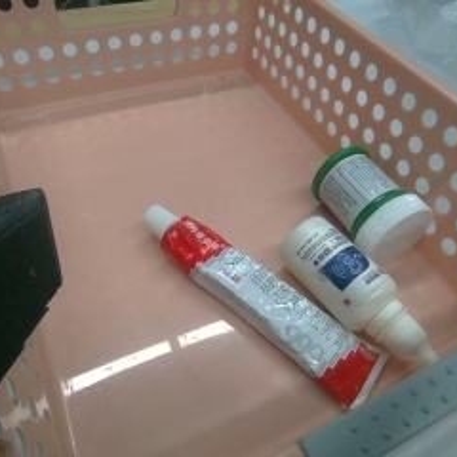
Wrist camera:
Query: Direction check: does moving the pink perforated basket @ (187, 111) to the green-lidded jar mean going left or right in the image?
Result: right
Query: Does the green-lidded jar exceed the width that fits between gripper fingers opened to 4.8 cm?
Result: no
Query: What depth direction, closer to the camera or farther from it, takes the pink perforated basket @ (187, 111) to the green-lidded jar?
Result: closer
